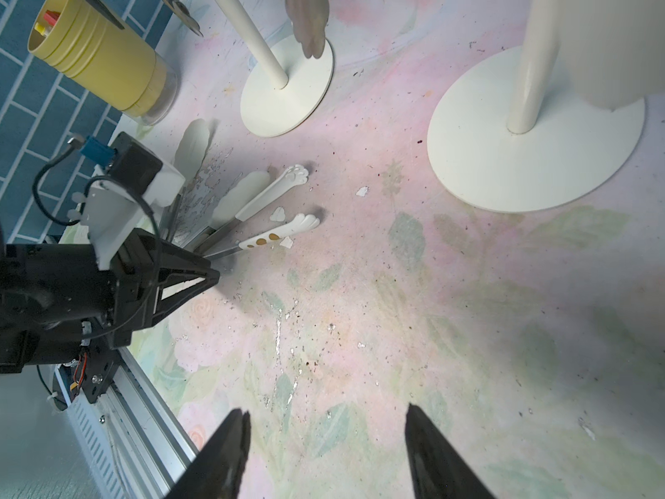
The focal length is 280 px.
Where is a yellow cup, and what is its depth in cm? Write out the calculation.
Position in the image: (104, 56)
Opposite edges: (86, 87), (127, 24)
Size in the image = sqrt((127 - 86)^2 + (87 - 24)^2) = 75 px
Real size ≈ 10.5 cm
Depth = focal length * real size / size in the image = 280 * 10.5 / 75 = 39.2 cm
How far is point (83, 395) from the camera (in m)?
0.413
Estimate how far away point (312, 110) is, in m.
0.335
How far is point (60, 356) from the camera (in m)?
0.398
